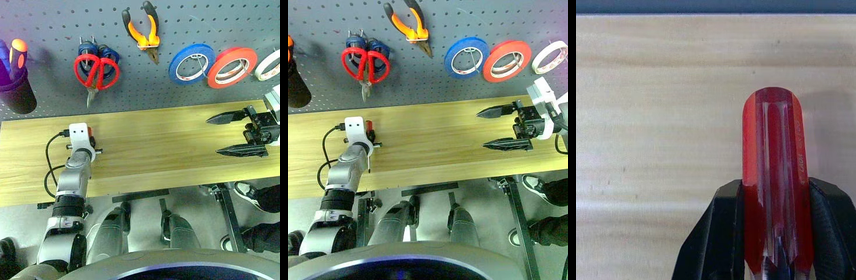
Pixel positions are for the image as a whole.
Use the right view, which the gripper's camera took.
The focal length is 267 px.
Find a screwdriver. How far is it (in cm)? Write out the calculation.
Location: (776, 203)
Endpoints: (745, 206), (810, 205)
Span in the image = √((810 − 745)² + (206 − 205)²) = 65 px
Actual span ≈ 2.1 cm
Distance from the camera = focal length × actual span / span in the image = 267 × 2.1 / 65 = 8.6 cm
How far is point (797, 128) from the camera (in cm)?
9.5
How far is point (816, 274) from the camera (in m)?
0.083
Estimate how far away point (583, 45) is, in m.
0.144
